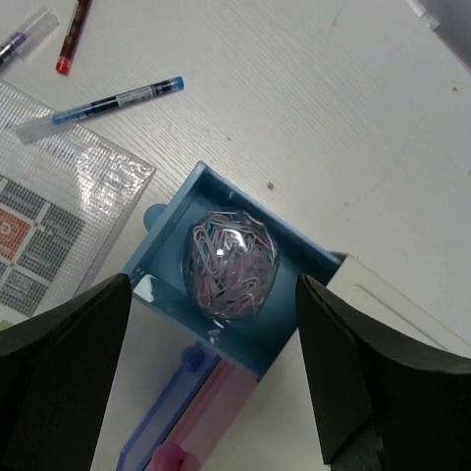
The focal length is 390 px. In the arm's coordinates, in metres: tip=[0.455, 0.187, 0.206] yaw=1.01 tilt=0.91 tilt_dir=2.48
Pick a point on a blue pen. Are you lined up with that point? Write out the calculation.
Blue pen: at (28, 131)
Spot straight below the gripper: (204, 275)
Gap right in the image: about -0.135 m
Gap up in the image: about 0.106 m
Image right, in the arm's axes = (cos(yaw), sin(yaw)) = (cos(1.01), sin(1.01)) = (0.532, 0.847)
Image up, in the arm's axes = (-sin(yaw), cos(yaw)) = (-0.847, 0.532)
Move = gap right * image right + gap up * image up = -0.135 * (0.532, 0.847) + 0.106 * (-0.847, 0.532) = (-0.162, -0.058) m
New position = tip + move = (0.455, 0.187) + (-0.162, -0.058) = (0.293, 0.129) m
Distance to move = sqrt((-0.162)^2 + (-0.058)^2) = 0.172 m
Lined up (within 0.02 m)? 0.172 >= 0.02, so no
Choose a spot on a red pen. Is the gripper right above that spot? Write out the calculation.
Red pen: at (64, 64)
Spot straight below the gripper: (204, 275)
Gap right in the image: about -0.108 m
Gap up in the image: about 0.162 m
Image right, in the arm's axes = (cos(yaw), sin(yaw)) = (cos(1.01), sin(1.01)) = (0.532, 0.847)
Image up, in the arm's axes = (-sin(yaw), cos(yaw)) = (-0.847, 0.532)
Move = gap right * image right + gap up * image up = -0.108 * (0.532, 0.847) + 0.162 * (-0.847, 0.532) = (-0.195, -0.005) m
New position = tip + move = (0.455, 0.187) + (-0.195, -0.005) = (0.260, 0.182) m
Distance to move = sqrt((-0.195)^2 + (-0.005)^2) = 0.195 m
Lined up (within 0.02 m)? 0.195 >= 0.02, so no
